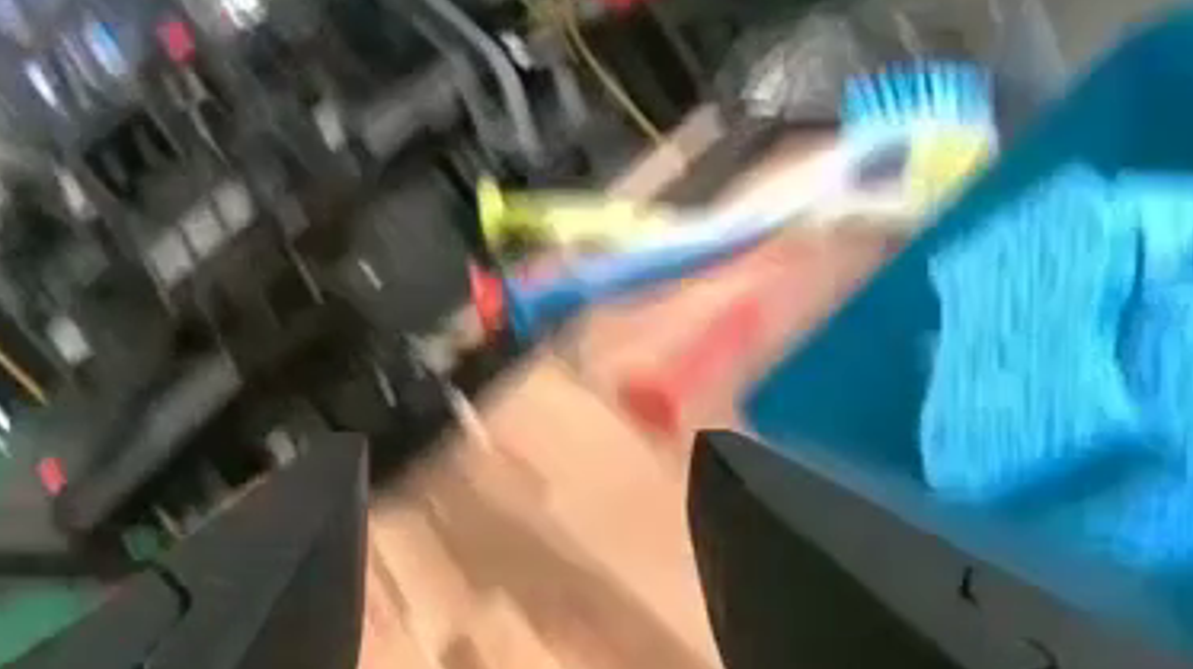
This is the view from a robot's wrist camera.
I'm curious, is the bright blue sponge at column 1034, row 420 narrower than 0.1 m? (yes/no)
Yes

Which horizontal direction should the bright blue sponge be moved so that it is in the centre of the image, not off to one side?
Left

